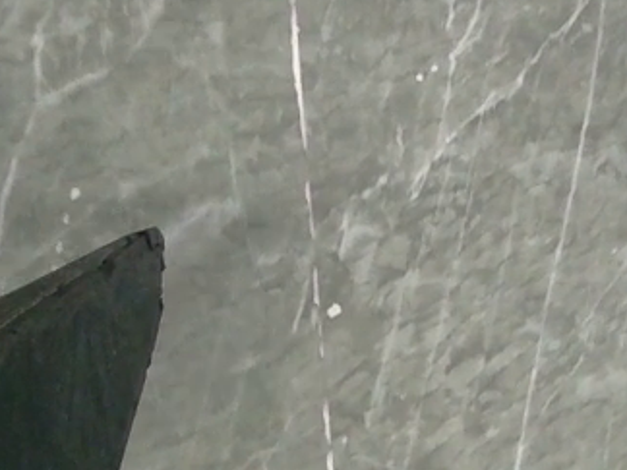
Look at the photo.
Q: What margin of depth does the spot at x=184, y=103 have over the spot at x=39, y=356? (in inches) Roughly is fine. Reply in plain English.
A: The spot at x=184, y=103 is farther by 9 inches.
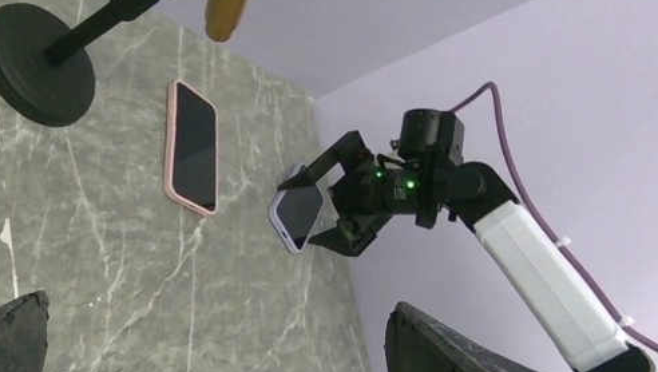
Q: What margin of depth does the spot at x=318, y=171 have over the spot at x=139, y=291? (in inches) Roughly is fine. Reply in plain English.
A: The spot at x=318, y=171 is farther by 9 inches.
